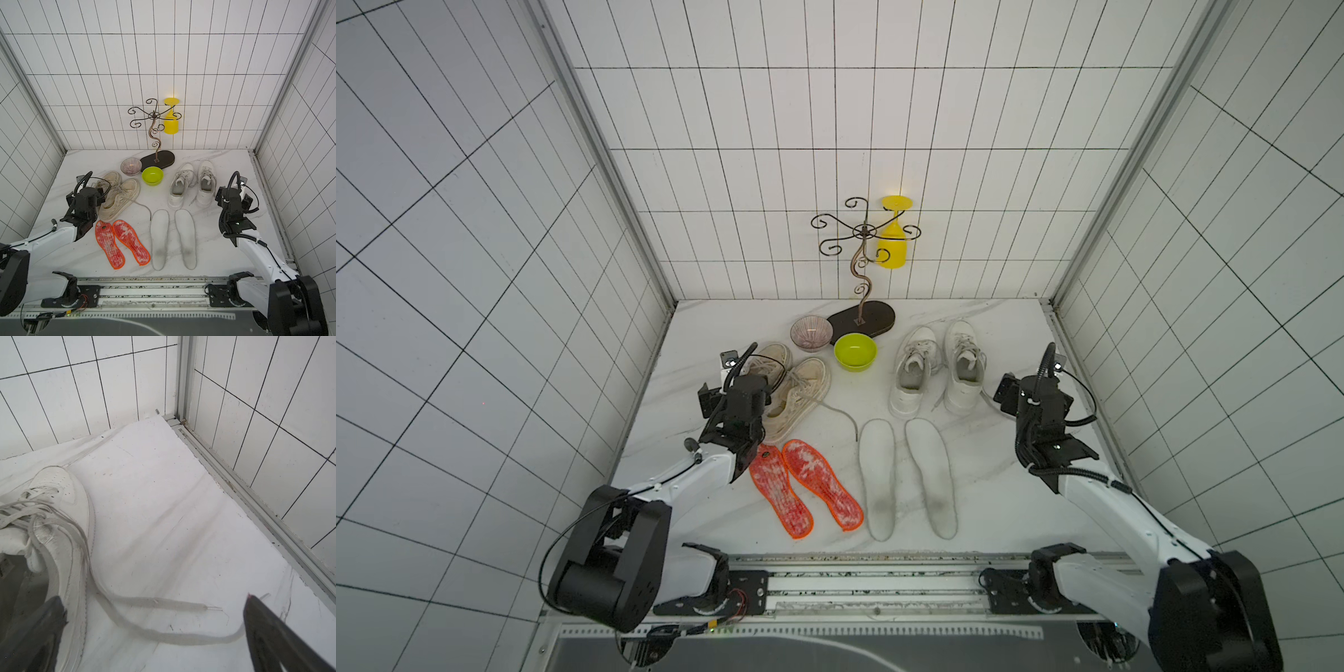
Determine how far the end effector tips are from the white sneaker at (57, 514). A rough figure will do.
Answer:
roughly 0.17 meters
